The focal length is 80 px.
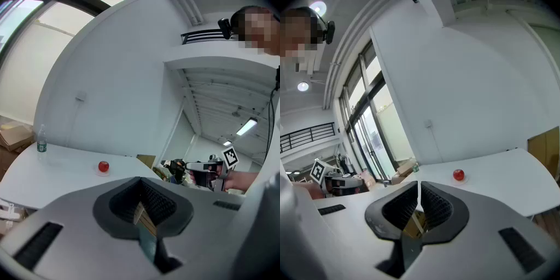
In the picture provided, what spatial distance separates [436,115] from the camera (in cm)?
88.6

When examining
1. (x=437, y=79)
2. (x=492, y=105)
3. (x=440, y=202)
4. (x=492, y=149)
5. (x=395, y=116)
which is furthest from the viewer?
(x=395, y=116)

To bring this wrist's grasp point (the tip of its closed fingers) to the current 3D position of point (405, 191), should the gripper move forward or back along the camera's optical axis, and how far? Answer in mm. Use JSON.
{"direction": "back", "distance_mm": 27}

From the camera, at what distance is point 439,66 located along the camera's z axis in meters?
0.716

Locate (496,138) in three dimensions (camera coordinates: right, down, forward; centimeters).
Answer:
(76.3, -2.0, 65.0)

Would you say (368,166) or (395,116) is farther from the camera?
(368,166)

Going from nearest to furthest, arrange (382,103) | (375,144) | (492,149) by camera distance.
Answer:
(492,149) < (382,103) < (375,144)

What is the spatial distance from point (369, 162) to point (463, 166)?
299.6 cm

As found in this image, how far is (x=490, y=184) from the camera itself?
13.57 inches

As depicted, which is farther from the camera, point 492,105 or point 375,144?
point 375,144

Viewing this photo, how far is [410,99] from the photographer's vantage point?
97.1 centimetres

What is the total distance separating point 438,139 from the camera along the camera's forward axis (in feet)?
3.093

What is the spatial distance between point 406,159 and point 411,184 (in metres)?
1.648

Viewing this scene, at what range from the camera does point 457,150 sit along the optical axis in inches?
34.32

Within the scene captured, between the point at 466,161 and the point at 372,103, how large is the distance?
2226 mm

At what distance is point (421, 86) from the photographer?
868mm

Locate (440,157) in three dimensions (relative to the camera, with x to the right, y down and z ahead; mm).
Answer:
(250, 211, 984)

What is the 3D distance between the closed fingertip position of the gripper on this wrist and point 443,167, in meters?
0.773

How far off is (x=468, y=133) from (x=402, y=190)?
87.7 cm

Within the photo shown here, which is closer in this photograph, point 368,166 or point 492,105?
point 492,105

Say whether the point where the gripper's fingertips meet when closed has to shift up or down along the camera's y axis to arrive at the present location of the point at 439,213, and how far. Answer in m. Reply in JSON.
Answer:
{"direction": "down", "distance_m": 0.020}

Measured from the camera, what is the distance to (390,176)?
7.090 feet

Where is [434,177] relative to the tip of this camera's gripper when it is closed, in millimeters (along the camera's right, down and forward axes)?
(138, 277, 570)

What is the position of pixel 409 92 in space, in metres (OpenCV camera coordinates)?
(-0.134, -0.603, 0.955)

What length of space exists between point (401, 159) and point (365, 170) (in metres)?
2.285

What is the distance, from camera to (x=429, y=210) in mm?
81

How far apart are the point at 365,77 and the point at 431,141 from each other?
246.8 centimetres
